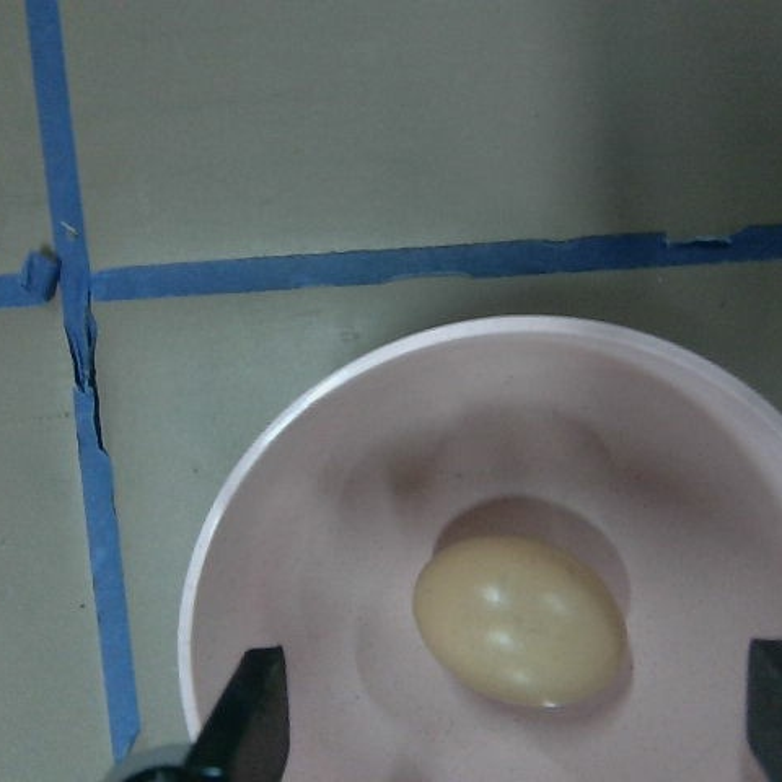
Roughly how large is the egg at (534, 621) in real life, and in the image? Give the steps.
Physical size ≈ 5.6 cm
Edge pixels: (416, 621), (623, 621)
Size in the image = 623 − 416 = 207 px
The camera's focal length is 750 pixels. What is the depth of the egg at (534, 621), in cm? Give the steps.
Depth = focal length × physical size ÷ size in the image = 750 × 5.6 ÷ 207 = 20.3 cm
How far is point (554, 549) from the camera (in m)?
0.21
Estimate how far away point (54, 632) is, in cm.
23.8
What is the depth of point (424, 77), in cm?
21.4
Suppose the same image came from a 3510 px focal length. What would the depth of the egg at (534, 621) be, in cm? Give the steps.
Depth = focal length × physical size ÷ size in the image = 3510 × 5.6 ÷ 207 = 95.0 cm
